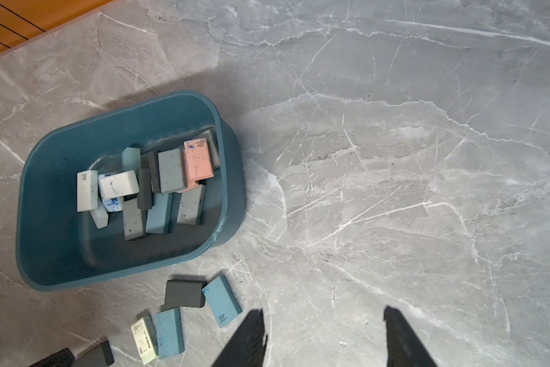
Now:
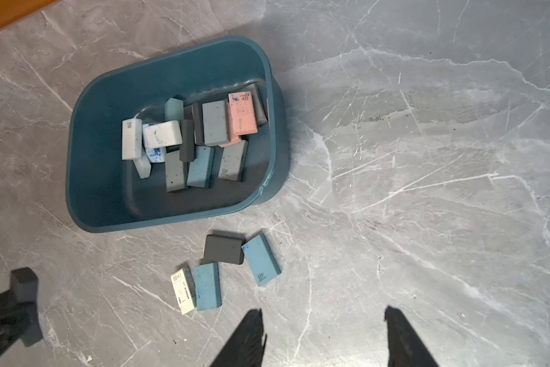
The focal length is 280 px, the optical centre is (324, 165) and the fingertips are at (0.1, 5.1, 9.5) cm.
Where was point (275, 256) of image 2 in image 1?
[236, 296]
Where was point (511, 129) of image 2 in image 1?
[440, 161]
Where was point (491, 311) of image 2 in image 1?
[433, 328]
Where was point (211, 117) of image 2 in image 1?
[167, 165]
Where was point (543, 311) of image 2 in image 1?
[477, 323]
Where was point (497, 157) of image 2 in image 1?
[430, 186]
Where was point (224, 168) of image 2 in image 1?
[182, 213]
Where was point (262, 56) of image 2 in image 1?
[212, 107]
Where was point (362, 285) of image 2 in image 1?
[319, 316]
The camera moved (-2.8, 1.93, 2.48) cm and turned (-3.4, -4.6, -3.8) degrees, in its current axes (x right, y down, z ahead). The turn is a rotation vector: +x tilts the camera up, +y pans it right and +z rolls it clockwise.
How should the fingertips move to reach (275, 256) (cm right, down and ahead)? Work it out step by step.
Same point in image 1: (236, 296)
Lens distortion: small
With the camera's turn undone = (236, 296) rotated by (3.4, 4.6, 3.8) degrees = (254, 269)
Parallax in x = 254 − 275 = -21 px
Pixels from centre = 254 − 324 = -70 px
Depth = (focal length × move right − pixels from centre × move ahead) ÷ parallax = (280 × (-2.8) − (-70) × 2.48) ÷ (-21) = (-784 − (-173.6)) ÷ (-21) = -610.4 ÷ (-21) = 29.1 cm
Right of the camera ≈ -5.1 cm
Down from the camera ≈ 8.8 cm
Offset = (right, down, depth) − fingertips = (-5.1, 8.8, 29.1) − (0.1, 5.1, 9.5) = (-5.2, 3.7, 19.6) cm
Would closing now pinch that exact spot? no
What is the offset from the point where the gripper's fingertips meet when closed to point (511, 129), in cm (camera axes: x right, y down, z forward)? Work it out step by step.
Same point in image 1: (440, 161)
Lens distortion: small
With the camera's turn undone = (440, 161) rotated by (3.4, 4.6, 3.8) degrees = (468, 153)
Parallax in x = 468 − 511 = -43 px
Pixels from centre = 468 − 324 = 144 px
Depth = (focal length × move right − pixels from centre × move ahead) ÷ parallax = (280 × (-2.8) − 144 × 2.48) ÷ (-43) = (-784 − 357.12) ÷ (-43) = -1141.12 ÷ (-43) = 26.5 cm
Right of the camera ≈ 17.7 cm
Down from the camera ≈ -3.2 cm
Offset = (right, down, depth) − fingertips = (17.7, -3.2, 26.5) − (0.1, 5.1, 9.5) = (17.6, -8.3, 17.0) cm
Would closing now pinch that exact spot? no
